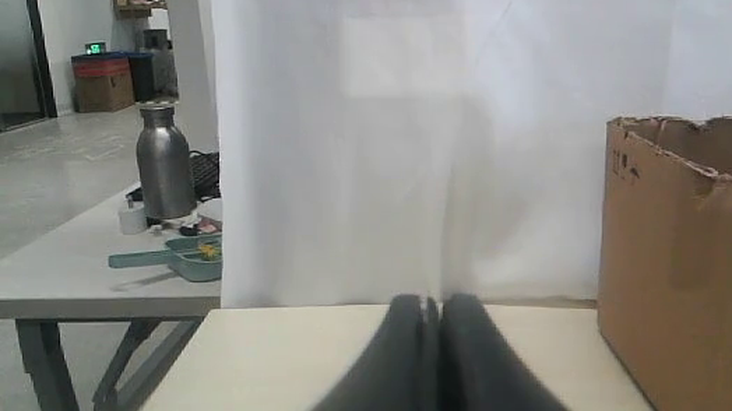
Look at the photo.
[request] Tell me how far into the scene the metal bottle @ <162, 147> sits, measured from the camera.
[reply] Depth: 107.0cm.
